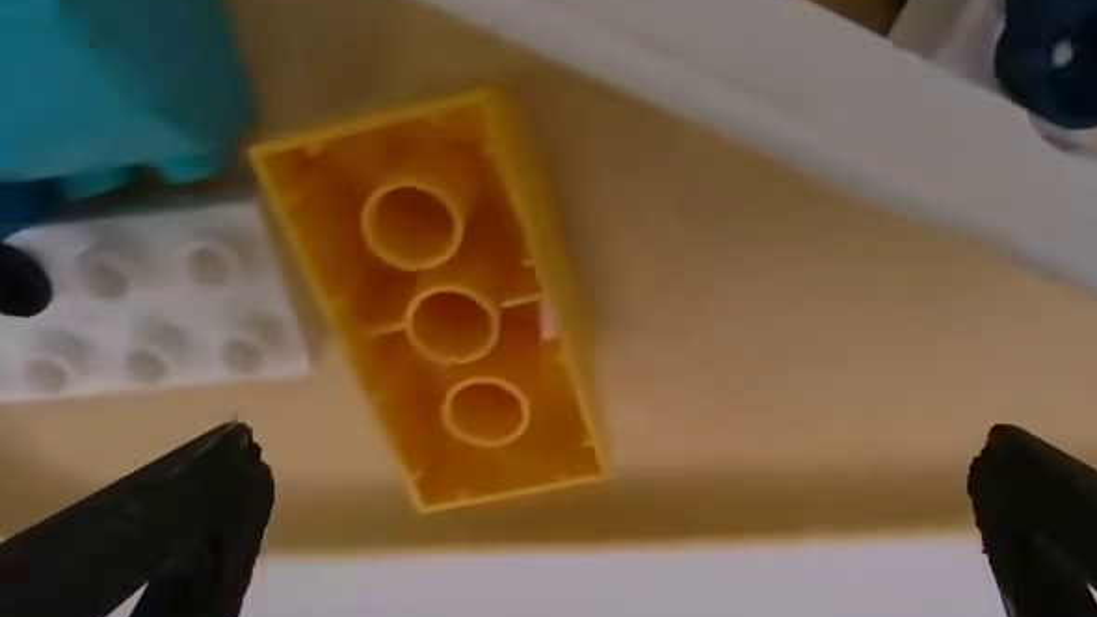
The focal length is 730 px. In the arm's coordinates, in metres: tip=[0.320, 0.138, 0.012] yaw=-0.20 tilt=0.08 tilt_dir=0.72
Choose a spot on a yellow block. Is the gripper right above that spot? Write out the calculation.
Yellow block: pixel (443, 307)
Spot straight below the gripper: (603, 320)
Gap right in the picture ≈ -0.025 m
Gap up in the picture ≈ 0.011 m
Picture right, in the arm's axes = (cos(yaw), sin(yaw)) = (cos(-0.20), sin(-0.20)) = (0.980, -0.199)
Picture up, in the arm's axes = (-sin(yaw), cos(yaw)) = (0.199, 0.980)
Move = gap right * picture right + gap up * picture up = -0.025 * (0.980, -0.199) + 0.011 * (0.199, 0.980) = (-0.022, 0.016) m
Goal = tip + move = (0.320, 0.138) + (-0.022, 0.016) = (0.298, 0.154) m
Length of the move = sqrt((-0.022)^2 + 0.016^2) = 0.027 m
Lined up (within 0.02 m)? 0.027 >= 0.02, so no
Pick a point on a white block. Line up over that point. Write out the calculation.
White block: pixel (158, 300)
Spot straight below the gripper: (603, 320)
Gap right in the picture ≈ -0.074 m
Gap up in the picture ≈ 0.008 m
Picture right, in the arm's axes = (cos(yaw), sin(yaw)) = (cos(-0.20), sin(-0.20)) = (0.980, -0.199)
Picture up, in the arm's axes = (-sin(yaw), cos(yaw)) = (0.199, 0.980)
Move = gap right * picture right + gap up * picture up = -0.074 * (0.980, -0.199) + 0.008 * (0.199, 0.980) = (-0.071, 0.023) m
Goal = tip + move = (0.320, 0.138) + (-0.071, 0.023) = (0.249, 0.161) m
Length of the move = sqrt((-0.071)^2 + 0.023^2) = 0.075 m
Already lined up (within 0.02 m)? 0.075 >= 0.02, so no
